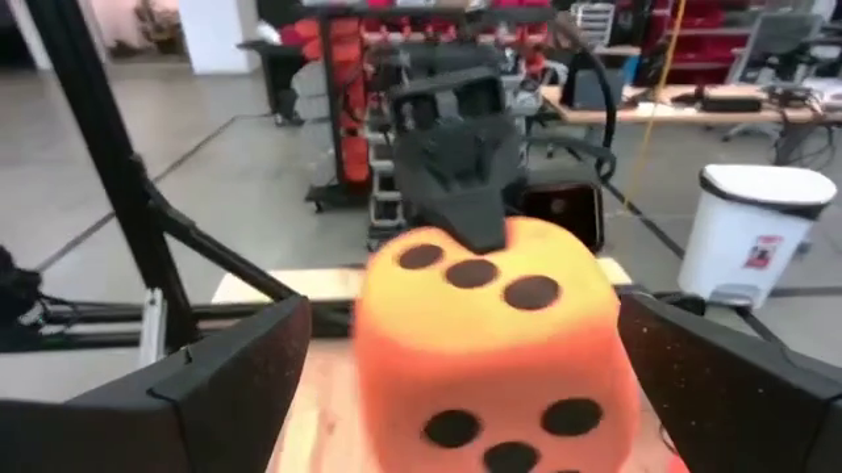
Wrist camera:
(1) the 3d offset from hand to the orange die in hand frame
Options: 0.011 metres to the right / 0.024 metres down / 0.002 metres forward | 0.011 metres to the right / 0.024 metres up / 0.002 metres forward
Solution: 0.011 metres to the right / 0.024 metres down / 0.002 metres forward
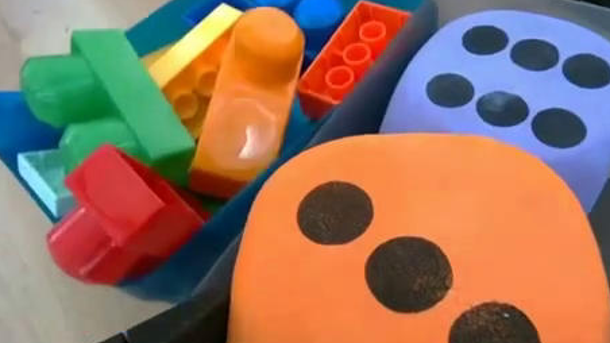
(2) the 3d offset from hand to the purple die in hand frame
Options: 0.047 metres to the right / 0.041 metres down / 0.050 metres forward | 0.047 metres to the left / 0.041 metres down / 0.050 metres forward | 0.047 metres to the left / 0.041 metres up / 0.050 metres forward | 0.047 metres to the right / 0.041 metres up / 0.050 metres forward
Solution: 0.047 metres to the right / 0.041 metres up / 0.050 metres forward
